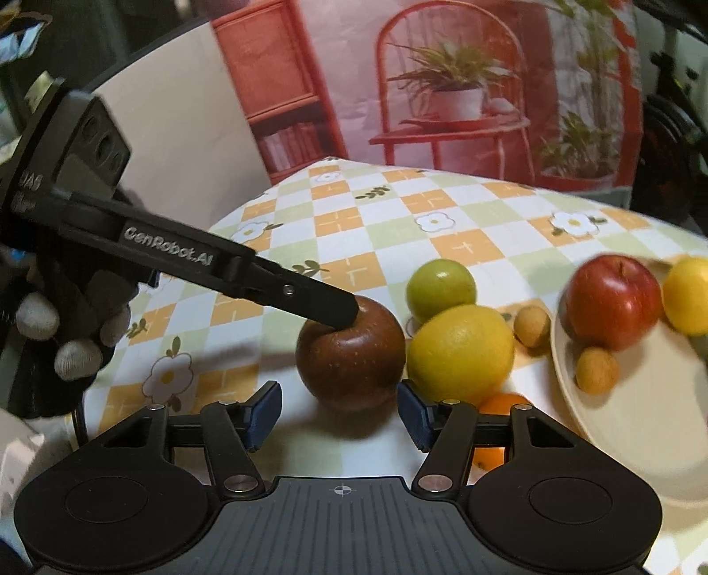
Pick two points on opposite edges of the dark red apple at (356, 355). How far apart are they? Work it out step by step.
Physical size ≈ 5.5 cm
Opposite edges: (304, 383), (402, 333)
Size in pixels = √((402 − 304)² + (383 − 333)²) = 110 px
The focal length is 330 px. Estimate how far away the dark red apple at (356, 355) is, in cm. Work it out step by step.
Distance from the camera = focal length × physical size ÷ size in pixels = 330 × 5.5 ÷ 110 = 16.5 cm
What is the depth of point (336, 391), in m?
0.15
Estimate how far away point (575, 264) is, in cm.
22.9
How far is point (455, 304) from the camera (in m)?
0.19
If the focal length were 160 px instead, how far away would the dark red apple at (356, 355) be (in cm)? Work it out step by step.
Distance from the camera = focal length × physical size ÷ size in pixels = 160 × 5.5 ÷ 110 = 8.0 cm
